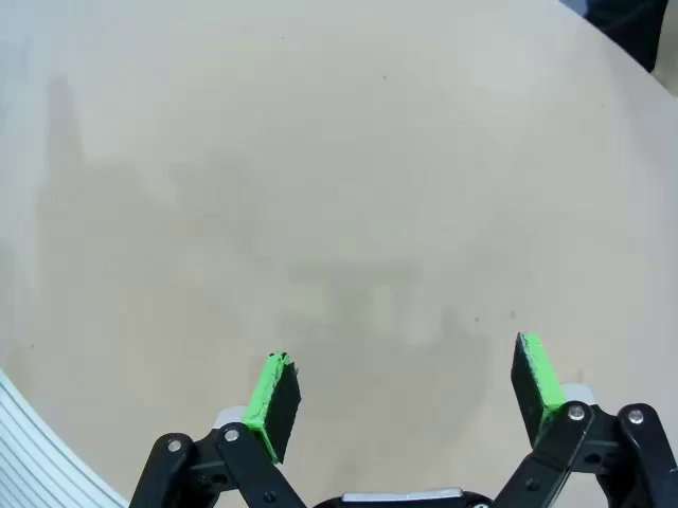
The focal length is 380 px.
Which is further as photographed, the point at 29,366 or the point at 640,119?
the point at 640,119

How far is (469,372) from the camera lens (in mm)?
255

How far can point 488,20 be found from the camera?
1.014ft

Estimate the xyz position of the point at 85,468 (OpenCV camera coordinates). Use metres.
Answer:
(-0.194, 0.155, 0.212)

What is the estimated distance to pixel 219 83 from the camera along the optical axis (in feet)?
0.890

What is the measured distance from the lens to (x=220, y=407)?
23.4 cm

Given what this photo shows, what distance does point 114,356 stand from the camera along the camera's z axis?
0.231 meters

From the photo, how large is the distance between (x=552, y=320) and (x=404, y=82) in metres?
0.223

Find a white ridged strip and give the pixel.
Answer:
(42, 450)

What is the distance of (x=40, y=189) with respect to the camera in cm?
24.3

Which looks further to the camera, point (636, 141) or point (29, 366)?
point (636, 141)

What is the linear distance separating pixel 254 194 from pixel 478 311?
178 mm

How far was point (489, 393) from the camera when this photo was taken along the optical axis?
253 millimetres

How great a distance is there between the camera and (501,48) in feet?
0.998

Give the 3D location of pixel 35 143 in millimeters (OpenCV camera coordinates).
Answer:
(-270, -104, 248)

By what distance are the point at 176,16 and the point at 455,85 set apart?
25.9 cm

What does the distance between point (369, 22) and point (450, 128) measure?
0.404 ft
